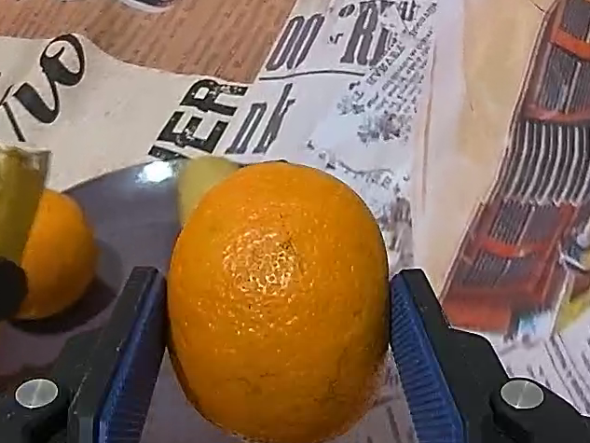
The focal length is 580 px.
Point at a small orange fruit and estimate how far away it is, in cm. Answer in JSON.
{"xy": [277, 285], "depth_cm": 10.3}
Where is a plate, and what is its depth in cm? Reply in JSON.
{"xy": [127, 205], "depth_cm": 31.1}
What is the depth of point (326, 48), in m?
0.38
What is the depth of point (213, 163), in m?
0.29
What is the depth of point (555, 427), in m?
0.07
